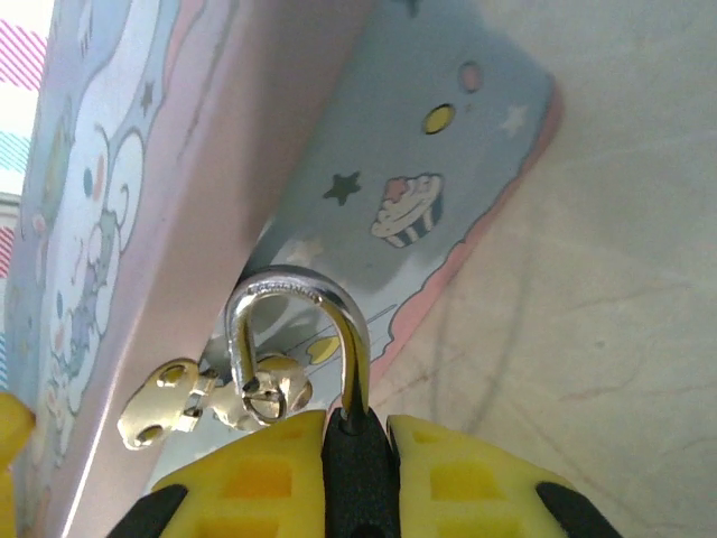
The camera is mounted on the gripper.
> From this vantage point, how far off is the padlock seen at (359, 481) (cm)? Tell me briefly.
6.9 centimeters from the camera.
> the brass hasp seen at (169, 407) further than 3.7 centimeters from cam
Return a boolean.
True
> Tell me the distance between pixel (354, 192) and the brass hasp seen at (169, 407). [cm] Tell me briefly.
Approximately 5.4 centimeters.
